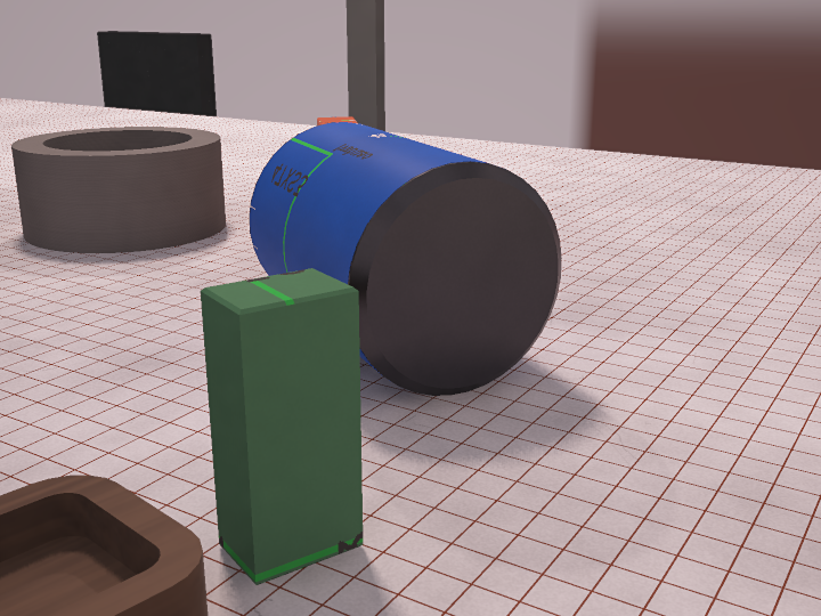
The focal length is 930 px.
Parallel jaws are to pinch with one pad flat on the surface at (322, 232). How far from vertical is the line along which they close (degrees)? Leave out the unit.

70

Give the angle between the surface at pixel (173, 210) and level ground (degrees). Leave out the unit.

90

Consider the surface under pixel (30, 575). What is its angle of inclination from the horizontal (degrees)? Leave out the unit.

0

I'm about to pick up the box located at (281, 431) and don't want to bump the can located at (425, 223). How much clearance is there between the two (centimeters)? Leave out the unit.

5.5

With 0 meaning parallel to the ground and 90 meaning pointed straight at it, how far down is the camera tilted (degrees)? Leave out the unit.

18

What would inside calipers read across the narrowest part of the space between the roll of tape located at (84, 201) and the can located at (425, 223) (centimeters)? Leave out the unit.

11.8

